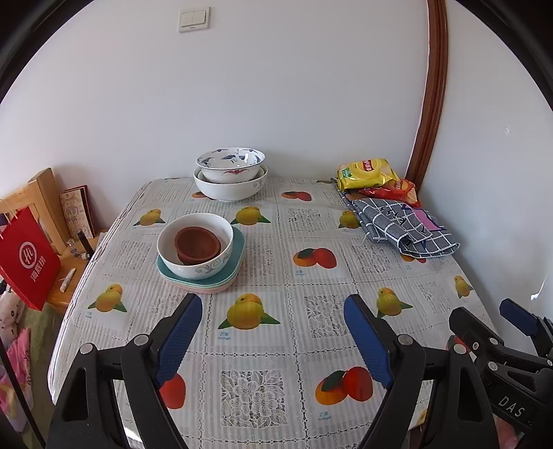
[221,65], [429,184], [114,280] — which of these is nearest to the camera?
[114,280]

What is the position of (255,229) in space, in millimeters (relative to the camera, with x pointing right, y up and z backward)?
(-38, 24, -453)

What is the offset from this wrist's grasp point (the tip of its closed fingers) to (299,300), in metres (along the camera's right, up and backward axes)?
(0.042, -0.060, -0.196)

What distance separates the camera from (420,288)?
1.144 feet

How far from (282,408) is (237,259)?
225 mm

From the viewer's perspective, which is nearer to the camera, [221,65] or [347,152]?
[221,65]

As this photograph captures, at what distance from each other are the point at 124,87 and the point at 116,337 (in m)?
0.690

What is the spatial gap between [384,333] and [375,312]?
275 mm

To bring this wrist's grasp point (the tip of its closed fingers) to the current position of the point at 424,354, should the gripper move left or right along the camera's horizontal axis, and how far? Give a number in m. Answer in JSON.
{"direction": "right", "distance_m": 0.062}

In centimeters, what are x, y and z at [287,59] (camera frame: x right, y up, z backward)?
(3.9, 51.8, -44.5)

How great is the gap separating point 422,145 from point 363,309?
0.820 meters

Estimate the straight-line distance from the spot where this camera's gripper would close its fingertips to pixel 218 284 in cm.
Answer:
18.5

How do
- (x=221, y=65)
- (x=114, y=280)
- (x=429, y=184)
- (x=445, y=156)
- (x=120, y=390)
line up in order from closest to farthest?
1. (x=120, y=390)
2. (x=114, y=280)
3. (x=221, y=65)
4. (x=445, y=156)
5. (x=429, y=184)

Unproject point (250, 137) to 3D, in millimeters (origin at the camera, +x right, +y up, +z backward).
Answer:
(-68, 312, -589)

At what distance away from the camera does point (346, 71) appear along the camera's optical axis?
469mm

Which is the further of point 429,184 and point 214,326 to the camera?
point 429,184

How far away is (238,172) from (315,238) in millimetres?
228

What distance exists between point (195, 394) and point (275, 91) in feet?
2.307

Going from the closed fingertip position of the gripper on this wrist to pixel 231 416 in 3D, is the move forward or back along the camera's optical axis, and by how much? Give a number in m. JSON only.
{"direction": "forward", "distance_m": 0.053}

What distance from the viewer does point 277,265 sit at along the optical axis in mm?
380

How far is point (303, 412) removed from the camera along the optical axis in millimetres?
193

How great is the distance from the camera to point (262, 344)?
26.5 cm

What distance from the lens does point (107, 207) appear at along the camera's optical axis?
64.3 centimetres

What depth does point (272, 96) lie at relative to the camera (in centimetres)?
51.7

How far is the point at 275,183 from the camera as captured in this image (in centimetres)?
63.1

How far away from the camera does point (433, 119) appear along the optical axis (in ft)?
1.688

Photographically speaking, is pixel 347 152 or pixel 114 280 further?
pixel 347 152
